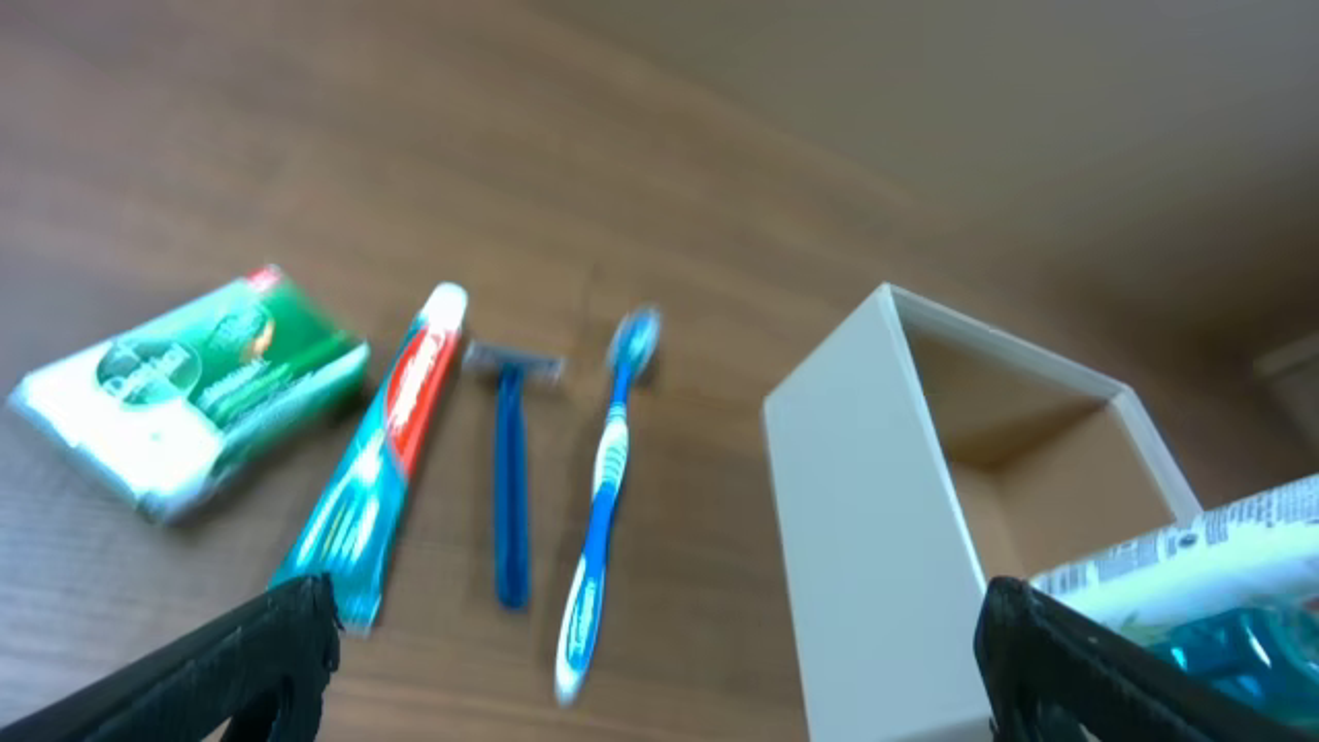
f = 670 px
Side to side, the width of the green soap carton is about 5.5 cm.
